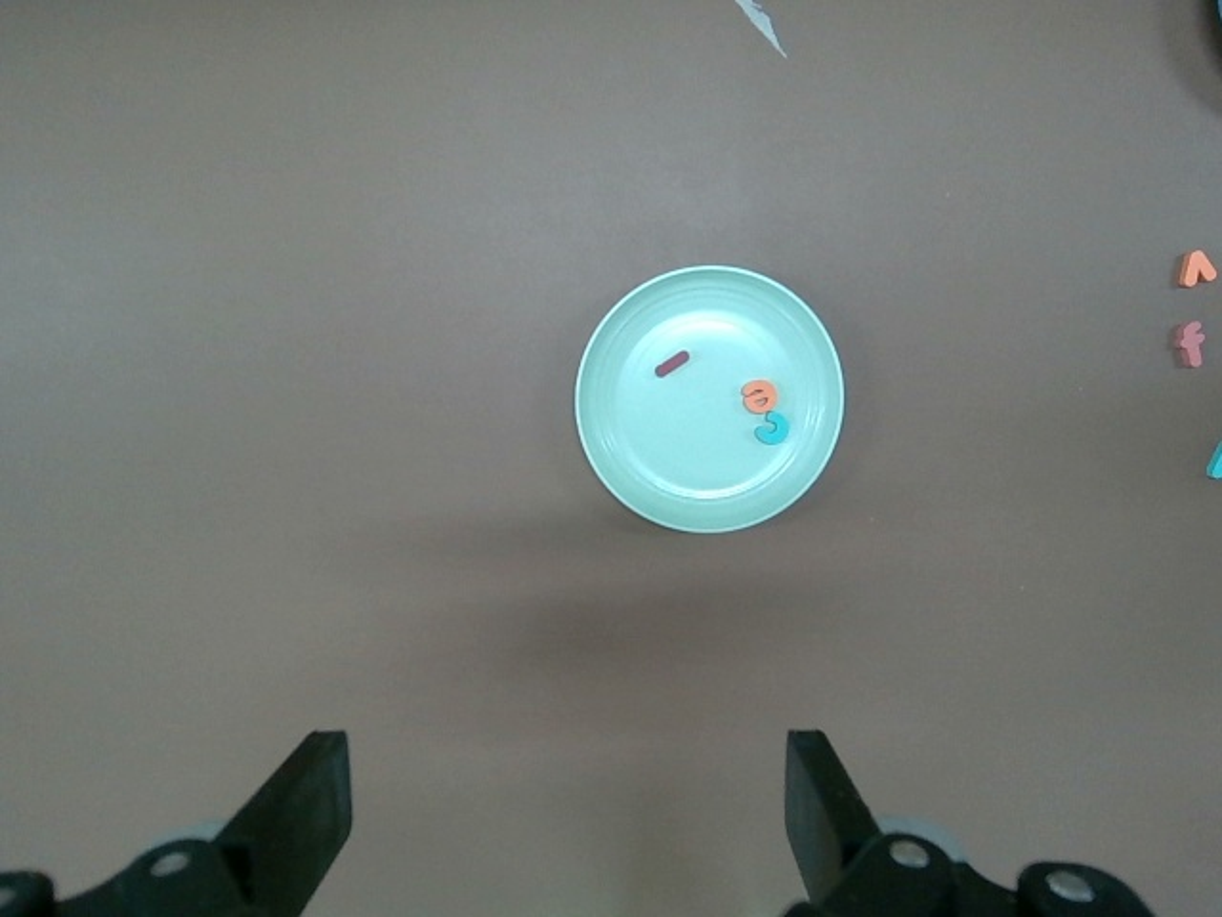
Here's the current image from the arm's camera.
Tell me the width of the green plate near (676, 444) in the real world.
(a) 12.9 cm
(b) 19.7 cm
(b) 19.7 cm
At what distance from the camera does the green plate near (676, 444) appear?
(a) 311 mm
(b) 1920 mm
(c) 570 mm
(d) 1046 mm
(c) 570 mm
